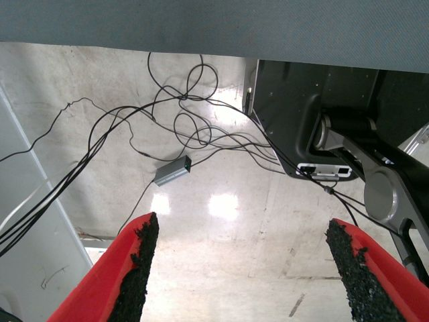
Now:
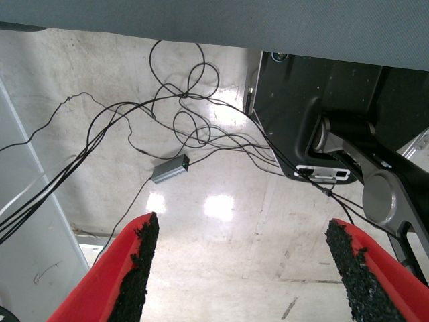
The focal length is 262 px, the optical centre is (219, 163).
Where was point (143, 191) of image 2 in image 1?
[147, 193]
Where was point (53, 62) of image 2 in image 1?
[53, 69]
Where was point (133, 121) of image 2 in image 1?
[134, 125]
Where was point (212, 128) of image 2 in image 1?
[212, 129]
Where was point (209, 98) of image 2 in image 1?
[208, 99]
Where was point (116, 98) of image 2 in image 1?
[116, 102]
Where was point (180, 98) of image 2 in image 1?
[180, 100]
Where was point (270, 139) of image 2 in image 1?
[270, 138]
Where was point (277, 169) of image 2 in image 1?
[279, 167]
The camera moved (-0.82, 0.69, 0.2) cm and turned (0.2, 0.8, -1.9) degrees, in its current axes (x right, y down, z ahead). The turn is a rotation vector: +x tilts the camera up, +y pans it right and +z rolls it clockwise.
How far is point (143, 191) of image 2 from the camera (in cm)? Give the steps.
In image 1: (147, 193)
Lens distortion: small
Without the rotation = (147, 193) rotated by (-0.2, -0.8, 1.9) degrees = (142, 192)
Parallax in x = 142 - 143 = -1 px, too small to triangulate
Estimated depth ≈ 159.4 cm
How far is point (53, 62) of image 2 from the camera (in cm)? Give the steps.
In image 1: (53, 69)
Lens distortion: small
Without the rotation = (53, 69) rotated by (-0.2, -0.8, 1.9) degrees = (51, 64)
Parallax in x = 51 - 53 = -2 px, too small to triangulate
Estimated depth ≈ 109.3 cm
